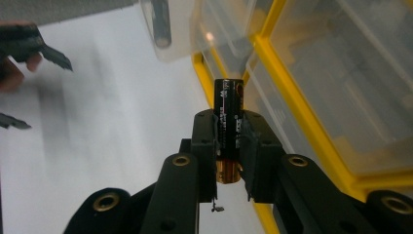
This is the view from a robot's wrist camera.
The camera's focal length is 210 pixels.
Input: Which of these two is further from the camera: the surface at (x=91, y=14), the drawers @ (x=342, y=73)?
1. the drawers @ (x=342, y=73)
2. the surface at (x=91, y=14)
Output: 2
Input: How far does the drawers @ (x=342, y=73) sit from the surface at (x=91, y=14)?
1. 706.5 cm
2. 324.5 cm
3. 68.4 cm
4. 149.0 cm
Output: 4
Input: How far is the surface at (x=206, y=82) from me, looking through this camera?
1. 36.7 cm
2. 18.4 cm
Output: 1
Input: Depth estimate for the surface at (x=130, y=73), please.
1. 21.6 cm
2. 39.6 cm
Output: 2
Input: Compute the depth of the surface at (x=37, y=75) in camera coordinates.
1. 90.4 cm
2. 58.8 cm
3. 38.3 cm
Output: 3
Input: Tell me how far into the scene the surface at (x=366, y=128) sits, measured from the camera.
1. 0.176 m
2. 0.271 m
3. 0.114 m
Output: 3
